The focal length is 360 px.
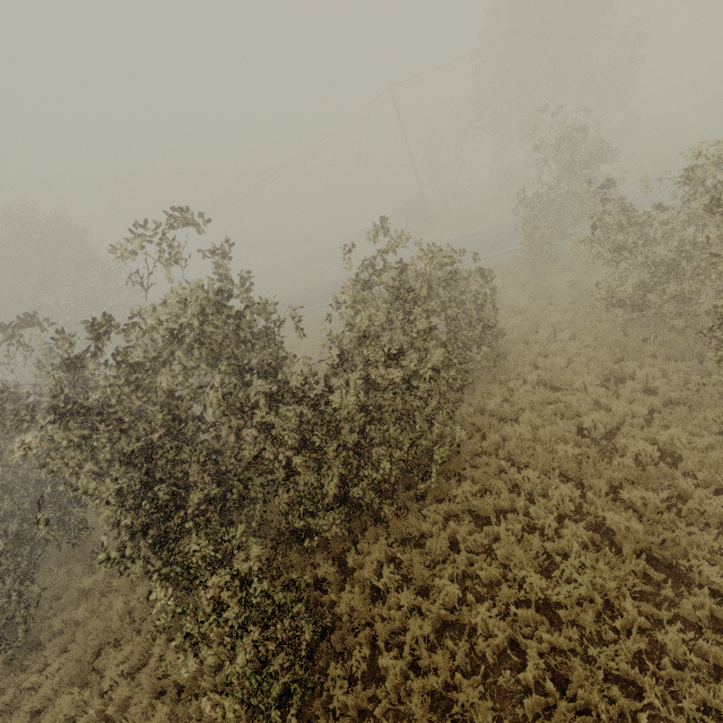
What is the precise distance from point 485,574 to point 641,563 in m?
2.44

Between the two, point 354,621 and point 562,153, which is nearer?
point 354,621

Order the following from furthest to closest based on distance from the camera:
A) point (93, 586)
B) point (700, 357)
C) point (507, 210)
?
point (507, 210), point (93, 586), point (700, 357)

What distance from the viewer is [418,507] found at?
26.9 ft

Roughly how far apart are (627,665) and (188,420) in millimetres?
8989

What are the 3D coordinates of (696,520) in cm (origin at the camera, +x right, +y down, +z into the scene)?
(564, 267, 608)

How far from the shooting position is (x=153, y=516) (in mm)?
7043

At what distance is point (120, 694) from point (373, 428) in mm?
7337

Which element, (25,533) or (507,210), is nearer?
(25,533)

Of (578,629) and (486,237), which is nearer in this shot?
(578,629)

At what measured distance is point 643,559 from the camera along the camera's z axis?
5754 millimetres

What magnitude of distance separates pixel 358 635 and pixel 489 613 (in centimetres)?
233

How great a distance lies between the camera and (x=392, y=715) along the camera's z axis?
18.2 ft

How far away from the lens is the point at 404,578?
728cm

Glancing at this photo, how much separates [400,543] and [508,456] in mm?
3300

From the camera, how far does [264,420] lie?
744 cm

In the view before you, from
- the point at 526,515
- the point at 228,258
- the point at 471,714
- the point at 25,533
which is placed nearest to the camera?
the point at 471,714

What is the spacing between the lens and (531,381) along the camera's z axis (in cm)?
1077

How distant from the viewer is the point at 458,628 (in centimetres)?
618

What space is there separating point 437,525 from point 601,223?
8.52 meters

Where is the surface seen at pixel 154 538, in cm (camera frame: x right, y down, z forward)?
(-406, 347, 709)

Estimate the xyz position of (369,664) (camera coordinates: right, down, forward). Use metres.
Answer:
(0.15, 5.24, 6.25)

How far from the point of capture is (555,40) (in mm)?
21719
